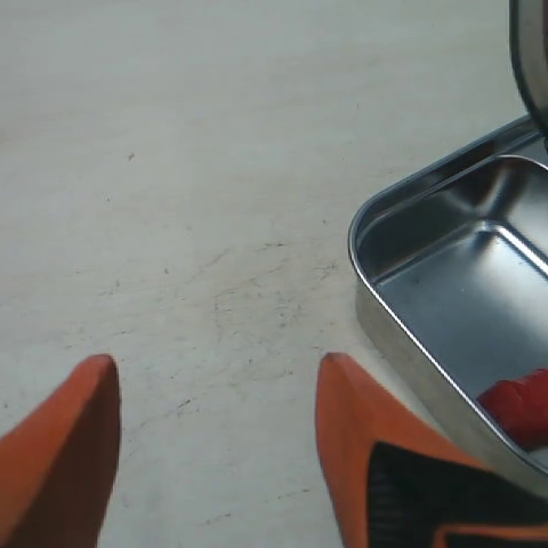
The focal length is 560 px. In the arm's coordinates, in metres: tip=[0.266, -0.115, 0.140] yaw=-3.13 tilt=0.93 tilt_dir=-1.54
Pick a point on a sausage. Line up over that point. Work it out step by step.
Sausage: at (533, 408)
Where the gripper would land: (221, 512)
Gap right in the image ≈ 0.132 m
Gap up in the image ≈ 0.034 m
Image right, in the arm's axes = (cos(yaw), sin(yaw)) = (cos(-3.13), sin(-3.13)) = (-1.000, -0.012)
Image up, in the arm's axes = (-sin(yaw), cos(yaw)) = (0.012, -1.000)
Move = gap right × image right + gap up × image up = 0.132 × (-1.000, -0.012) + 0.034 × (0.012, -1.000) = (-0.132, -0.036) m
New position = tip + move = (0.266, -0.115) + (-0.132, -0.036) = (0.134, -0.151) m
Length of the move = √((-0.132)² + (-0.036)²) = 0.137 m
Lined up already (within 0.02 m)? 0.137 ≥ 0.02, so no
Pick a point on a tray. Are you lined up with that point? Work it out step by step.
Tray: at (465, 250)
Where the gripper would land: (221, 512)
Gap right in the image ≈ 0.139 m
Gap up in the image ≈ 0.133 m
Image right, in the arm's axes = (cos(yaw), sin(yaw)) = (cos(-3.13), sin(-3.13)) = (-1.000, -0.012)
Image up, in the arm's axes = (-sin(yaw), cos(yaw)) = (0.012, -1.000)
Move = gap right × image right + gap up × image up = 0.139 × (-1.000, -0.012) + 0.133 × (0.012, -1.000) = (-0.137, -0.135) m
New position = tip + move = (0.266, -0.115) + (-0.137, -0.135) = (0.129, -0.250) m
Length of the move = √((-0.137)² + (-0.135)²) = 0.192 m
Lined up (within 0.02 m)? 0.192 ≥ 0.02, so no
